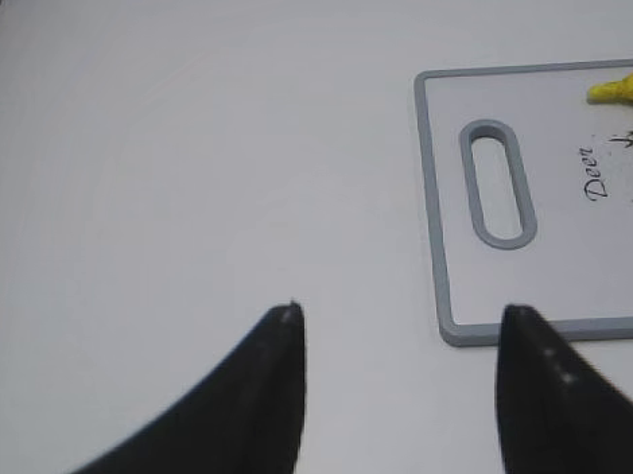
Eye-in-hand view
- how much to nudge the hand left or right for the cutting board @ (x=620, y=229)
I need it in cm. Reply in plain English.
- About 14.0 centimeters to the right, I think.
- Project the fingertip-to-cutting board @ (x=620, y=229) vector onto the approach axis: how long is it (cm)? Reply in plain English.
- Roughly 27.6 centimeters ahead of the tips.
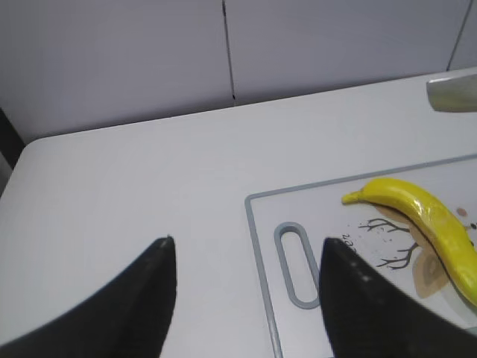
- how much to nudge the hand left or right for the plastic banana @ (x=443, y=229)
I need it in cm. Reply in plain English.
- About 21.9 centimeters to the right, I think.
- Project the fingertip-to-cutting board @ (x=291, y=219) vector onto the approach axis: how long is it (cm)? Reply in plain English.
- Roughly 32.3 centimeters ahead of the tips.
